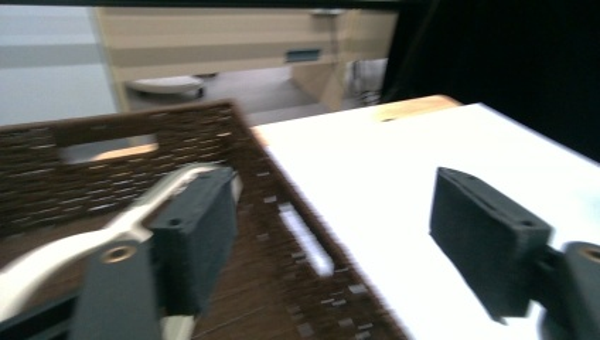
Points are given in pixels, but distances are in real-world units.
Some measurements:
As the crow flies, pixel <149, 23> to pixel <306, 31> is 0.72 metres.
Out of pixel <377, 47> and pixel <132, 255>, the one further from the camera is pixel <377, 47>.
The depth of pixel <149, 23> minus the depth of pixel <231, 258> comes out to 0.90 metres.
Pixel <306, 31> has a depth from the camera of 1.53 metres.
